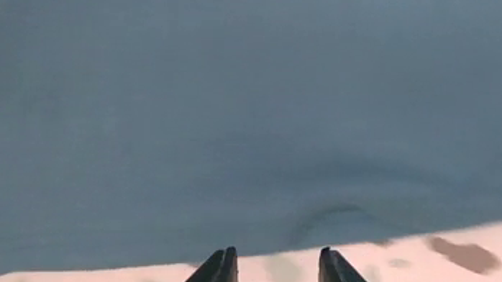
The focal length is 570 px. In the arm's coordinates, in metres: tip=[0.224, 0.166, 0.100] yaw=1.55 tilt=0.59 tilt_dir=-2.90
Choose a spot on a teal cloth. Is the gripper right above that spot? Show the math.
Teal cloth: at (202, 46)
Spot straight below the gripper: (316, 174)
Error right in the image ≈ -0.046 m
Error up in the image ≈ 0.051 m
Image right, in the arm's axes = (cos(yaw), sin(yaw)) = (cos(1.55), sin(1.55)) = (0.021, 1.000)
Image up, in the arm's axes = (-sin(yaw), cos(yaw)) = (-1.000, 0.021)
Move = error right × image right + error up × image up = -0.046 × (0.021, 1.000) + 0.051 × (-1.000, 0.021) = (-0.052, -0.045) m
New position = tip + move = (0.224, 0.166) + (-0.052, -0.045) = (0.172, 0.121) m
Distance to move = √((-0.052)² + (-0.045)²) = 0.069 m
Lined up (within 0.02 m)? 0.069 ≥ 0.02, so no
